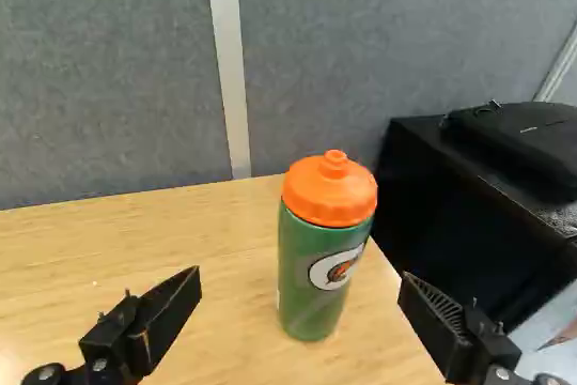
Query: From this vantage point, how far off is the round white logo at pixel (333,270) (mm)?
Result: 203 mm.
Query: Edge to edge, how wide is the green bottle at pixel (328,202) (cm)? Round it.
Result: 7 cm.
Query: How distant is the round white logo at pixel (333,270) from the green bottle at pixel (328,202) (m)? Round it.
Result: 0.06 m.
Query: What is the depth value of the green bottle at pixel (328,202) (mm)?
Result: 166 mm.
